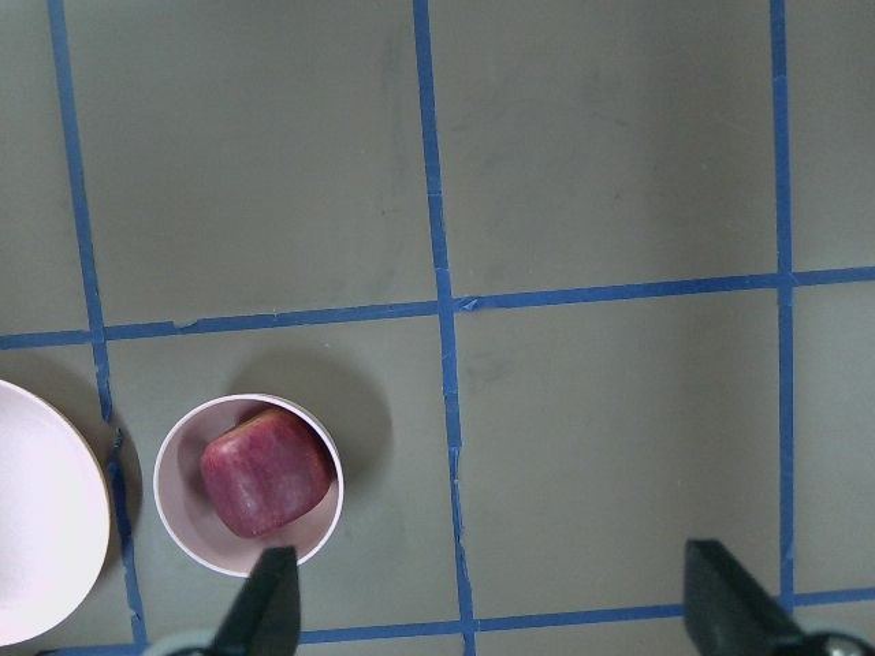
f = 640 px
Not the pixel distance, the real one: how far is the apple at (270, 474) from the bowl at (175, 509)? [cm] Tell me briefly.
From the apple at (270, 474) to the bowl at (175, 509) it is 7.5cm.

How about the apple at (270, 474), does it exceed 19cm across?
no

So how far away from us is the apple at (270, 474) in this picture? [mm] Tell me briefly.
The apple at (270, 474) appears at a camera distance of 385mm.

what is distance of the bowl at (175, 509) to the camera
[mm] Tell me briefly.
From the lens, the bowl at (175, 509) is about 406mm away.

